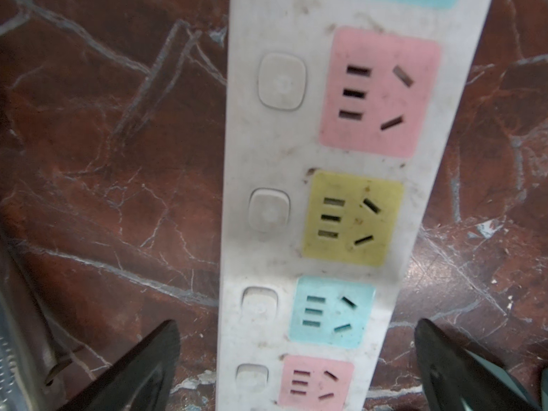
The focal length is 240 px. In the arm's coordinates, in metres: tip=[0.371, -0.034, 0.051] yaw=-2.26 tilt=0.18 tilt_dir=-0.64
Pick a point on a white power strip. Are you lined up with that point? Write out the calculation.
White power strip: at (348, 69)
Spot straight below the gripper: (297, 313)
Offset right in the picture ≈ 0.017 m
Offset up in the picture ≈ 0.091 m
Picture right, in the arm's axes = (cos(yaw), sin(yaw)) = (cos(-2.26), sin(-2.26)) = (-0.636, -0.772)
Picture up, in the arm's axes = (-sin(yaw), cos(yaw)) = (0.772, -0.636)
Move = offset right × picture right + offset up × picture up = 0.017 × (-0.636, -0.772) + 0.091 × (0.772, -0.636) = (0.059, -0.071) m
Target = tip + move = (0.371, -0.034) + (0.059, -0.071) = (0.430, -0.105) m
Length of the move = √(0.059² + (-0.071)²) = 0.092 m
Lined up (within 0.02 m)? 0.092 ≥ 0.02, so no
